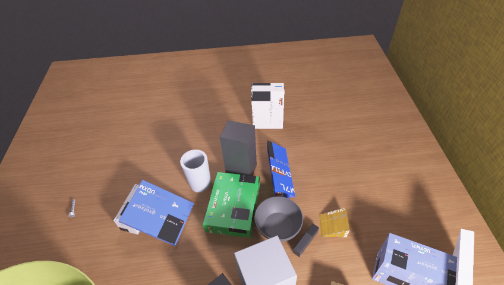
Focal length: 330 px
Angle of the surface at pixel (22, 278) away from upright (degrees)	9
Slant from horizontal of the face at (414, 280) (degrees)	90
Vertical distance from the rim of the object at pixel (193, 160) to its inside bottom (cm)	7.4
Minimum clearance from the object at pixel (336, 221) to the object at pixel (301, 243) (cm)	0.4
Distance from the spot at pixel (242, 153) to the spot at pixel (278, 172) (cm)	9.6
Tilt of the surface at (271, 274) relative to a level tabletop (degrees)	0
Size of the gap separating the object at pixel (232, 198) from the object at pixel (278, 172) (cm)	2.6
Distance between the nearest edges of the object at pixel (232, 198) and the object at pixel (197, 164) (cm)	1.3
